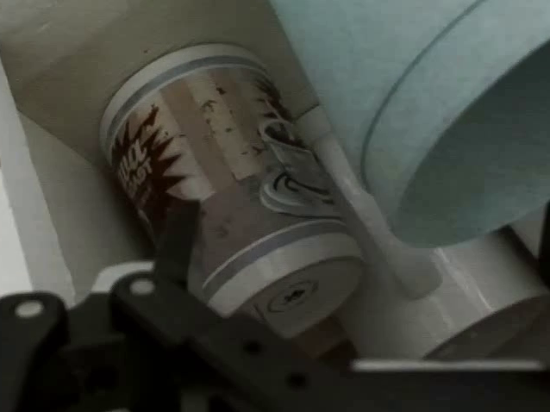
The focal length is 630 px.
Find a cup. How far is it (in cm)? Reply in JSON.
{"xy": [202, 143], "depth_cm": 25.6}
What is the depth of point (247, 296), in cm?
23.1
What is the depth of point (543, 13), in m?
0.119
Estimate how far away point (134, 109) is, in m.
0.273
